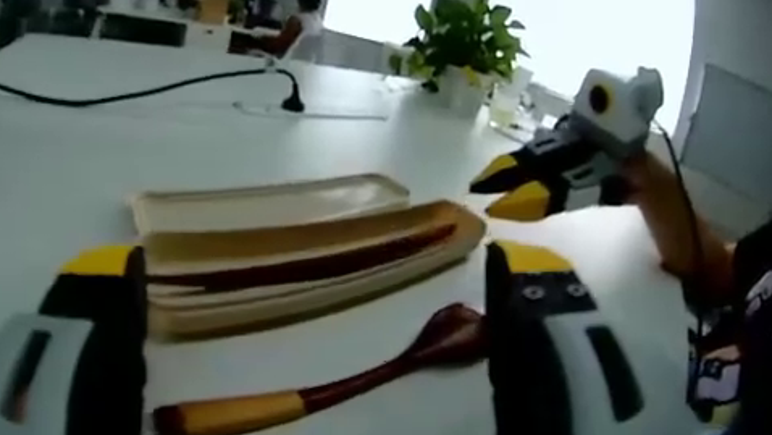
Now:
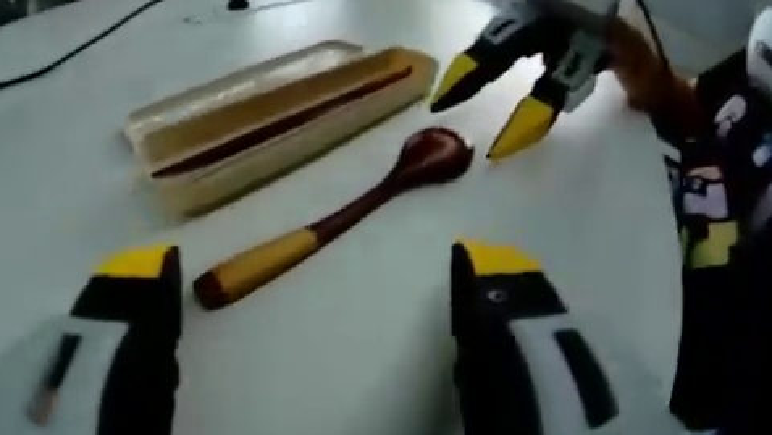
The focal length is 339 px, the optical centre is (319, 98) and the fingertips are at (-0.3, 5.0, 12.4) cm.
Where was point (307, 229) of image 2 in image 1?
[298, 394]
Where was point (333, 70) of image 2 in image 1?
[373, 215]
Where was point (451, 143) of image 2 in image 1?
[476, 325]
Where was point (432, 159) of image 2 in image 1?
[453, 340]
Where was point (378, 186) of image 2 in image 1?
[389, 362]
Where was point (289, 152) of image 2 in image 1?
[302, 302]
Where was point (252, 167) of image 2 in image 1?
[257, 308]
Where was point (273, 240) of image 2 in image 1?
[258, 394]
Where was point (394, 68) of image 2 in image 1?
[437, 223]
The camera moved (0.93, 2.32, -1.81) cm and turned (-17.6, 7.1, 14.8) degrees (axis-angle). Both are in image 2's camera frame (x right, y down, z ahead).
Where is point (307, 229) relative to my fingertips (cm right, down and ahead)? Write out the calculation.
Same point in image 1: (298, 394)
Lens distortion: too large to triangulate
Depth by eye: about 14.1 cm
Right of the camera: about -0.5 cm
Down from the camera: about 5.8 cm
From the fingertips = (right, down, depth) - fingertips = (-0.5, 5.8, 14.1) - (-0.3, 5.0, 12.4) = (-0.2, 0.8, 1.7) cm
Between the fingers? no
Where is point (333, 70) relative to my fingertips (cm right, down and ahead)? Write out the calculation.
Same point in image 1: (373, 215)
Lens distortion: too large to triangulate
Depth by eye: about 25.8 cm
Right of the camera = (x - centre x) * depth / focal length = (333 - 319) * 25.8 / 339 = 1.1 cm
Down from the camera = (y - centre y) * depth / focal length = (70 - 98) * 25.8 / 339 = -2.1 cm
From the fingertips = (right, down, depth) - fingertips = (1.1, -2.1, 25.8) - (-0.3, 5.0, 12.4) = (1.4, -7.1, 13.4) cm
Between the fingers? no
